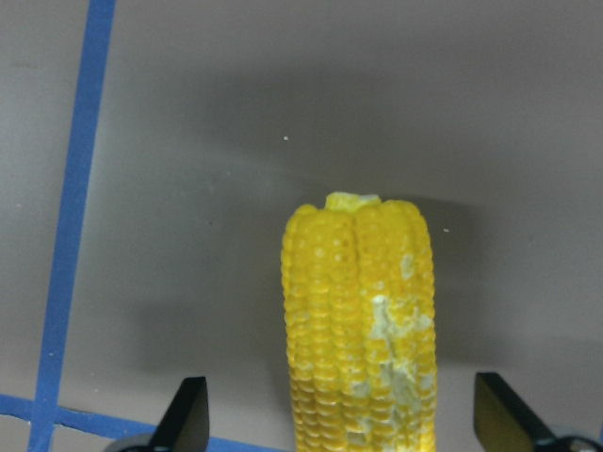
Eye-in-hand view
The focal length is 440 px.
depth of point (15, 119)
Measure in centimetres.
About 17.3cm.
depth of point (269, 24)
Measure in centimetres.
About 16.7cm.
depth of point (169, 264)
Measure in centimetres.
About 17.8cm.
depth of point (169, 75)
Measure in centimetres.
About 17.0cm.
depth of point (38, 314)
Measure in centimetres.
About 18.2cm.
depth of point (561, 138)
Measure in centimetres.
About 16.9cm.
